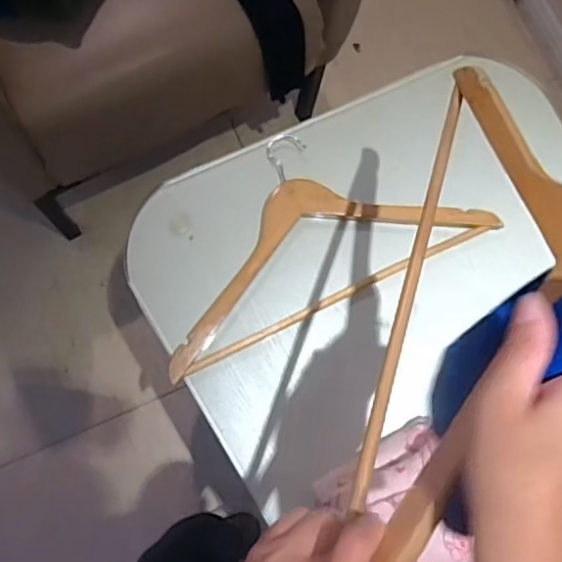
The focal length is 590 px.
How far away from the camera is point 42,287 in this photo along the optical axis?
4.234ft

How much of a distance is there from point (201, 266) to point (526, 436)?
1.706ft

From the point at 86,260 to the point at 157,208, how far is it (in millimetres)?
634

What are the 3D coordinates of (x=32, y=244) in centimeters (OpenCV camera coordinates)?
(-54.9, -8.1, 130.8)

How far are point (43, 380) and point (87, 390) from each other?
0.097 metres

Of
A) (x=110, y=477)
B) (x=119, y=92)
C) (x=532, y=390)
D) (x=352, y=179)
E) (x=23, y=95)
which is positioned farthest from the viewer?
(x=110, y=477)

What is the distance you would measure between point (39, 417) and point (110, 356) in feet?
0.617

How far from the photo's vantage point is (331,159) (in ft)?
2.525

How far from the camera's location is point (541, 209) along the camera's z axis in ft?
1.105

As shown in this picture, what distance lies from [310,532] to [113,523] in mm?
994

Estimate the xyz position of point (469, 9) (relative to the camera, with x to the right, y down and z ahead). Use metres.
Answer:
(0.520, -0.749, 1.631)

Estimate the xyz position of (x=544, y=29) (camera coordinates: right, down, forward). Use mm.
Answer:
(686, -653, 1538)

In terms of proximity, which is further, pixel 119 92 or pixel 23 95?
pixel 119 92

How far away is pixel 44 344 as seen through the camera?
4.157 feet

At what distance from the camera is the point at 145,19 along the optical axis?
95.3 centimetres

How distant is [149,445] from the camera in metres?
1.234

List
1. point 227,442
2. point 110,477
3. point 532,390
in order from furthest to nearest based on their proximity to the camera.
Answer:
point 110,477
point 227,442
point 532,390

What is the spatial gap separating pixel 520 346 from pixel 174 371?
0.468 m

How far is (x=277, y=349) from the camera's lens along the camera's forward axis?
0.708 meters

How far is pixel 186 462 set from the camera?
4.066 feet

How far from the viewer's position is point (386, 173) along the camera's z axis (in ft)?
2.526

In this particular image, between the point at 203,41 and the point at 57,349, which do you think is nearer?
the point at 203,41

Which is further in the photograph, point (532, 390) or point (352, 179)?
point (352, 179)
